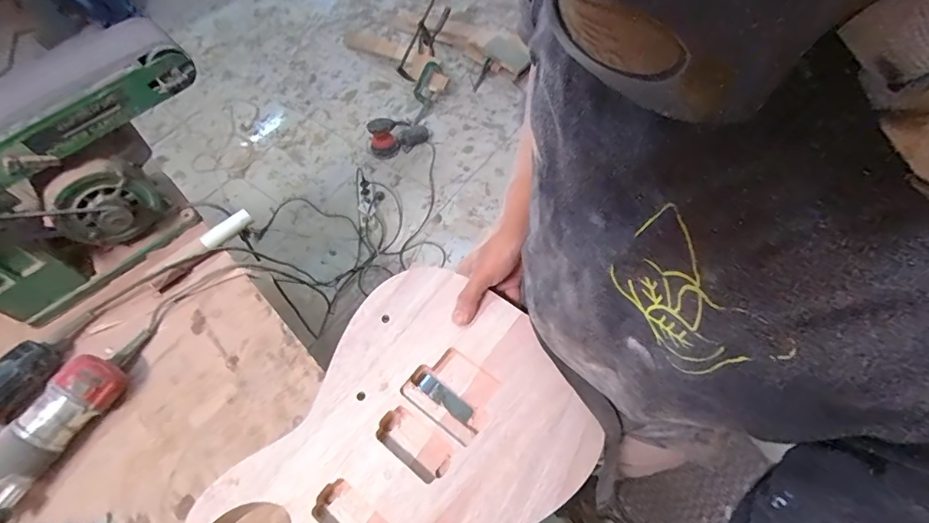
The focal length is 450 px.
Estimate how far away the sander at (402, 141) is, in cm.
185.6
